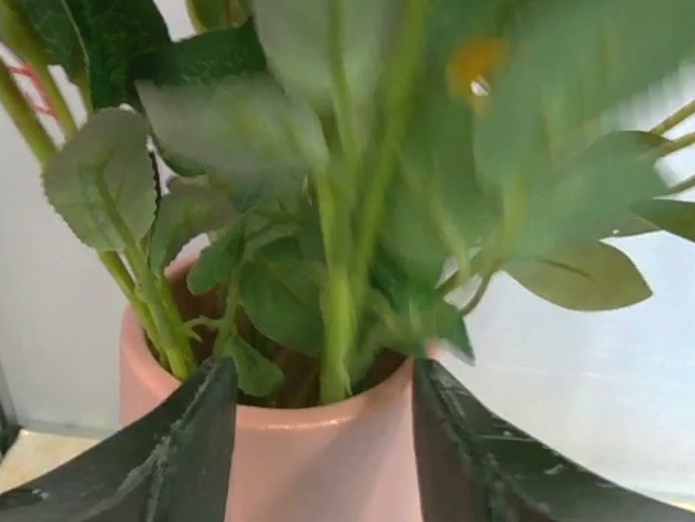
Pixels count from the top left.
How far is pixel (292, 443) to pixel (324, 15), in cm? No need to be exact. Approximately 9cm.
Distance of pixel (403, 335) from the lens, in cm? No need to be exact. Depth: 14cm.
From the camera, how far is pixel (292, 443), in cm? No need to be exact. Roughly 15cm from the viewpoint.
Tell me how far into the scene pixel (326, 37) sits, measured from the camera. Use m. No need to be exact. Depth: 0.10m.
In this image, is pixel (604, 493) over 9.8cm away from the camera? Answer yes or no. No.
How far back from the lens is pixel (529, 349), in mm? Pixel (529, 349) sits about 448mm away.
